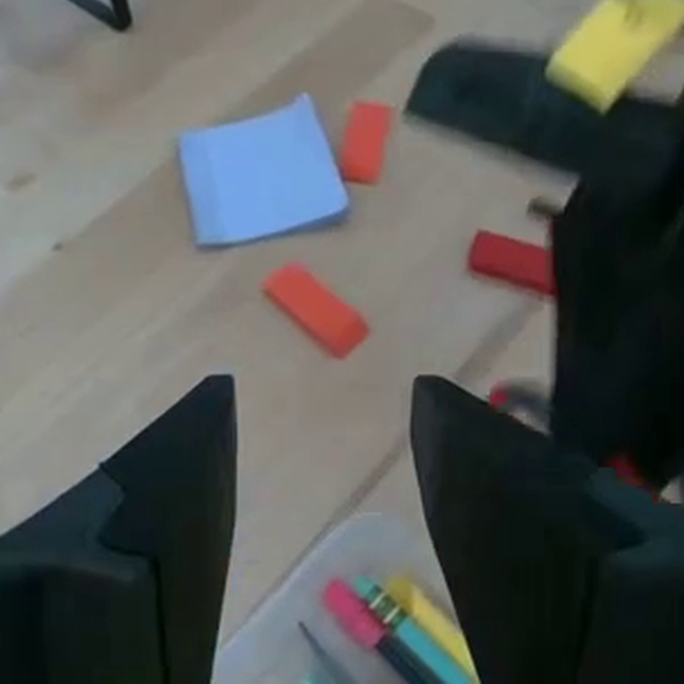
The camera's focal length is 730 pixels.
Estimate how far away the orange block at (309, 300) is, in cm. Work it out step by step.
Actual size: about 5.1 cm
Edges: (277, 271), (356, 344)
Size in pixels = sqrt((356 - 277)^2 + (344 - 271)^2) = 108 px
Distance from the camera = focal length * actual size / size in pixels = 730 * 5.1 / 108 = 34.5 cm
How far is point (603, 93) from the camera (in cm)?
13.2
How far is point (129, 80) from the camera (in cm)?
42.7
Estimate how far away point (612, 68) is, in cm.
13.4
